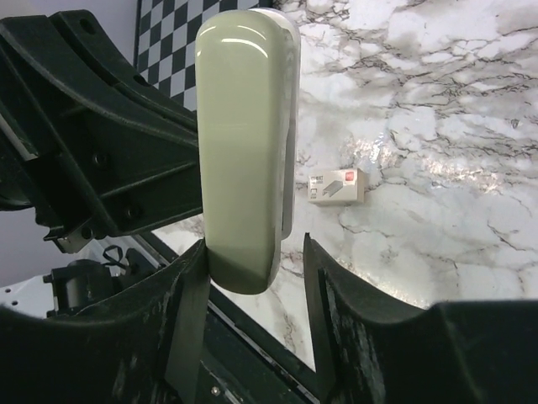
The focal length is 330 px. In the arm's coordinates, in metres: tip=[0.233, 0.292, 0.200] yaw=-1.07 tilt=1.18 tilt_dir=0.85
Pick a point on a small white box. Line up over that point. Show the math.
Small white box: pixel (339, 187)
Going straight down, the gripper lands at: (399, 253)
Gap right in the picture ≈ -0.046 m
Gap up in the picture ≈ 0.064 m
Picture right, in the arm's axes = (cos(yaw), sin(yaw)) = (cos(-1.07), sin(-1.07)) = (0.480, -0.877)
Picture up, in the arm's axes = (-sin(yaw), cos(yaw)) = (0.877, 0.480)
Move = gap right · picture right + gap up · picture up = -0.046 · (0.480, -0.877) + 0.064 · (0.877, 0.480) = (0.034, 0.071) m
New position = tip + move = (0.233, 0.292) + (0.034, 0.071) = (0.267, 0.363) m
Length of the move = √(0.034² + 0.071²) = 0.079 m
Lined up before moving (within 0.02 m)? 0.079 ≥ 0.02, so no
